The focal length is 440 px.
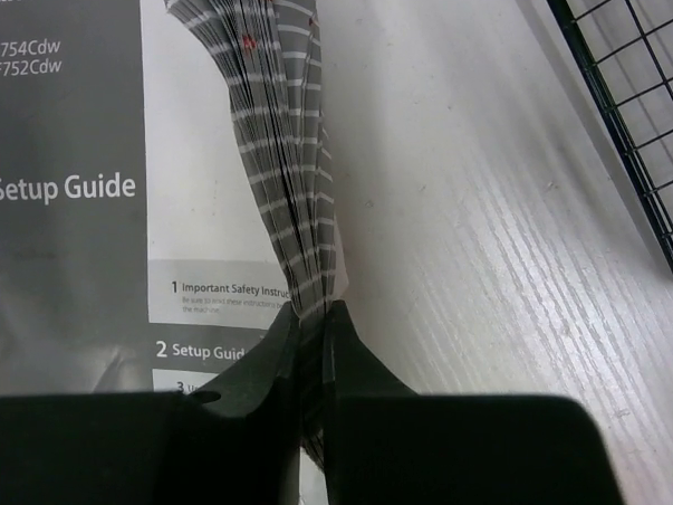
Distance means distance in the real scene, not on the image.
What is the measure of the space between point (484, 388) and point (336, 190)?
0.293ft

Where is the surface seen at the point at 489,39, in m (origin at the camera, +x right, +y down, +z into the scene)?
(0.052, -0.072, 0.148)

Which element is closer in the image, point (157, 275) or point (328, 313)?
point (328, 313)

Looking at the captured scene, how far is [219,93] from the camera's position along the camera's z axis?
16.9 cm

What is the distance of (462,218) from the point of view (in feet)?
0.508

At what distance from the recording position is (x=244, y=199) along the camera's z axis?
0.166 meters

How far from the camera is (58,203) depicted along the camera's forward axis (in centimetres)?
17.6

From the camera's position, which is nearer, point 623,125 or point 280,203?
point 280,203

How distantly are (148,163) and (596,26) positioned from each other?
163mm

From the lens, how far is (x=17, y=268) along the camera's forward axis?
184mm

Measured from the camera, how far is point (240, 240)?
0.164 meters

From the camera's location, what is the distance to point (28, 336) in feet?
0.610

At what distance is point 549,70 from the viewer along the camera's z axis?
0.477 feet

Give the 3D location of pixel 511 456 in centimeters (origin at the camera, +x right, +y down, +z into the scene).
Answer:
(1.2, 1.4, 3.0)

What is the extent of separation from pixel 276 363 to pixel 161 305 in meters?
0.095

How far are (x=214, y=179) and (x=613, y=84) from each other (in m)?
0.141

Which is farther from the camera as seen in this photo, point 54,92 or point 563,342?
point 54,92

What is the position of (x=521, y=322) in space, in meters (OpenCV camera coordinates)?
(0.064, 0.024, 0.153)

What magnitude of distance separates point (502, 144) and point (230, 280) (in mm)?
108

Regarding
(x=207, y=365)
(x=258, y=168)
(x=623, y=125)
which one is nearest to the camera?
(x=258, y=168)

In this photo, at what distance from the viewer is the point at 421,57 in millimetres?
154

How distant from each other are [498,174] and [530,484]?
13.6 cm

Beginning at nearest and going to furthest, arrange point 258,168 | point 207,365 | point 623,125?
point 258,168 → point 623,125 → point 207,365
